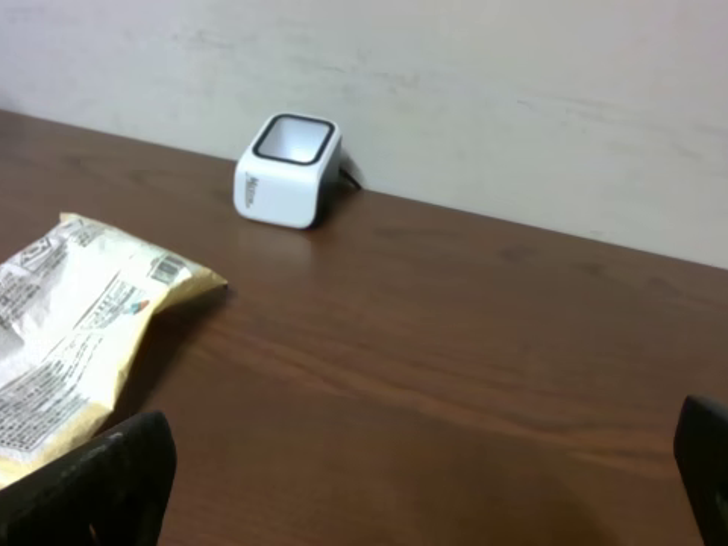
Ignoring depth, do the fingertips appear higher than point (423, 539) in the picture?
yes
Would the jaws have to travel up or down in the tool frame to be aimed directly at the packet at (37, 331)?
down
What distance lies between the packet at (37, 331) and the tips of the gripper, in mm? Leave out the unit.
296
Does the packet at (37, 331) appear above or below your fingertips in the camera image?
above
